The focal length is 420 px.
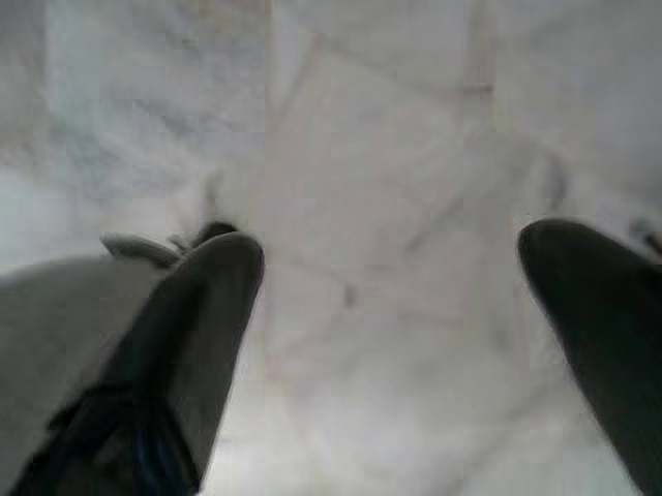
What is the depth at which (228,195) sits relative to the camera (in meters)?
0.609

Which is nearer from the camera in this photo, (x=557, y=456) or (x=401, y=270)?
(x=401, y=270)

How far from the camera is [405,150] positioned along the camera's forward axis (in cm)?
62.5

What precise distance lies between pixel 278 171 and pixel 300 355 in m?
0.279

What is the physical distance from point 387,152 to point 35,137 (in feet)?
1.648

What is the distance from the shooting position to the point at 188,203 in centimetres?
60.5

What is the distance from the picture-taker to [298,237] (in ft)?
2.036

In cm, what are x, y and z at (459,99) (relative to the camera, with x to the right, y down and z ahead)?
(19.4, -22.0, 63.1)

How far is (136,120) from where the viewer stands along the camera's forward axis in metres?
0.593

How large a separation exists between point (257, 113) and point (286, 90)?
54 mm

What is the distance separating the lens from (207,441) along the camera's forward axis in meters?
0.081

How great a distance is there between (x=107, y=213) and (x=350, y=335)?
398 mm

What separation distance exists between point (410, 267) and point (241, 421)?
34.7 centimetres

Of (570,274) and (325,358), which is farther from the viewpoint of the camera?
(325,358)

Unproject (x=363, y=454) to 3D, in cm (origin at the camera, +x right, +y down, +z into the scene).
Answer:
(5.0, 32.8, 65.1)

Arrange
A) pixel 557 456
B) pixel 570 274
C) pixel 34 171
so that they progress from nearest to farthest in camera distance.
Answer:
pixel 570 274
pixel 34 171
pixel 557 456

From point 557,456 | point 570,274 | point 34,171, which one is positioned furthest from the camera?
point 557,456

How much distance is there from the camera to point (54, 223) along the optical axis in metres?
0.593

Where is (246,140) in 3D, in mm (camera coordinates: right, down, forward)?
(-123, -152, 606)

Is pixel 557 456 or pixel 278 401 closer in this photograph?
pixel 278 401

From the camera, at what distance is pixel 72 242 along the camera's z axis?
596 millimetres

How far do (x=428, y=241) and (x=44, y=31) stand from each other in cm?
62.2

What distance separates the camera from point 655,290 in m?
0.067
